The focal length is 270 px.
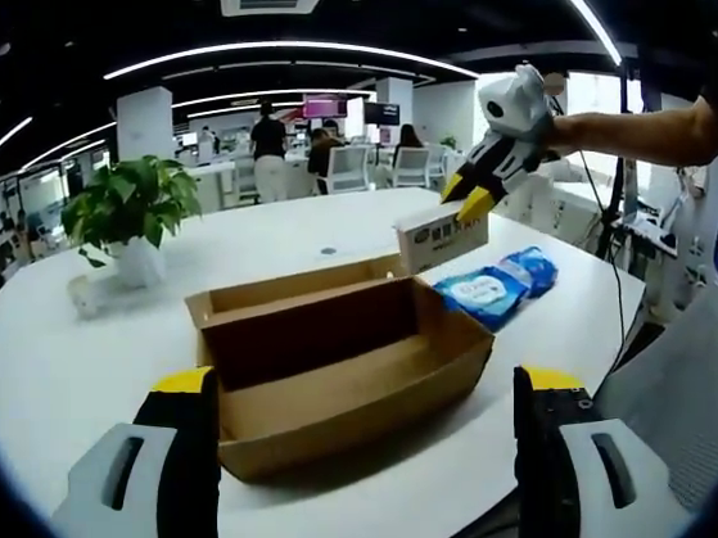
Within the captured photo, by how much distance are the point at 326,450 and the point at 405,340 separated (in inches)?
8.04

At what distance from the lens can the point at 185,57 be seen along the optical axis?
9.283 feet

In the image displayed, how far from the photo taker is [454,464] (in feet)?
0.689

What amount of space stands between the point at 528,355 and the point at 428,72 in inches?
281.06

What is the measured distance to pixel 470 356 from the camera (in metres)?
0.236

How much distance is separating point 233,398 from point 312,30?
4.900 m

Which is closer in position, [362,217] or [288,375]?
[288,375]

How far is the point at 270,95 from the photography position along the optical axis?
5.332 metres

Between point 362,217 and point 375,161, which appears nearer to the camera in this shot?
point 362,217

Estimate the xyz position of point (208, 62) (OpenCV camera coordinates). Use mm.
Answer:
(-2775, -3646, 3262)

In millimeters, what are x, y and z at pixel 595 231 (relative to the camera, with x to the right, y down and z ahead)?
(2664, -369, 2185)

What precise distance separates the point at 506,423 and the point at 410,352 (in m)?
0.164

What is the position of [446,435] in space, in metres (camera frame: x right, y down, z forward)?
(0.091, 0.181, 0.242)

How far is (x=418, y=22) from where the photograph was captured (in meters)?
2.901

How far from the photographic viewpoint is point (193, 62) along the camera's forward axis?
3.098 m

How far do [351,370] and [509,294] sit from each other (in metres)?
0.292

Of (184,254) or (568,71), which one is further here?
(568,71)

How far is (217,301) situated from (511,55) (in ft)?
18.094

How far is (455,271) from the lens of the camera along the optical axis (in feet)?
1.841

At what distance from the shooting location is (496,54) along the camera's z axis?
3.259m

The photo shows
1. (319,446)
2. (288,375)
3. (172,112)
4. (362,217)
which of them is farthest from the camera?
(172,112)

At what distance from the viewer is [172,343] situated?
1.172 ft

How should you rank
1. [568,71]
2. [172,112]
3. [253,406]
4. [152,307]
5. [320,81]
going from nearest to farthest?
[253,406]
[152,307]
[568,71]
[172,112]
[320,81]
